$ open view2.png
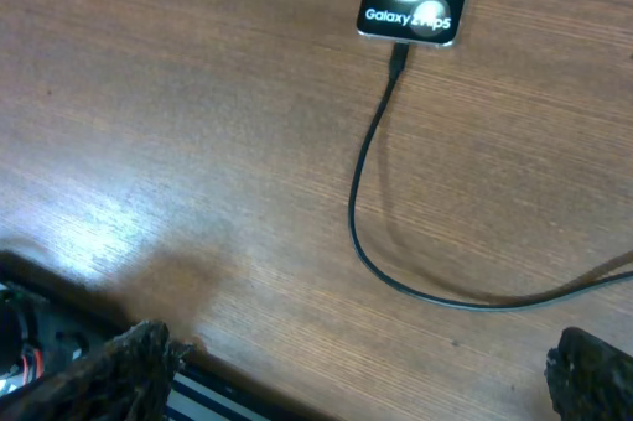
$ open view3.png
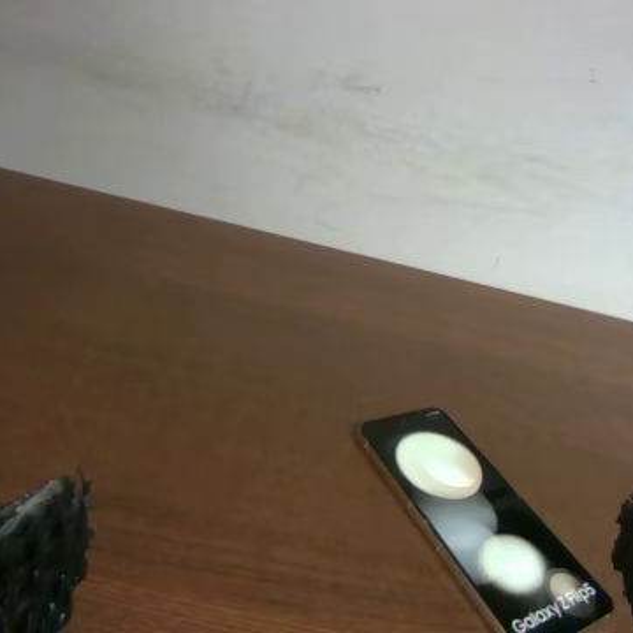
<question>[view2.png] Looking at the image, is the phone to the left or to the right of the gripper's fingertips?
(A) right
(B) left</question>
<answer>A</answer>
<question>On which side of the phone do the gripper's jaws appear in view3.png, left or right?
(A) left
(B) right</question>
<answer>A</answer>
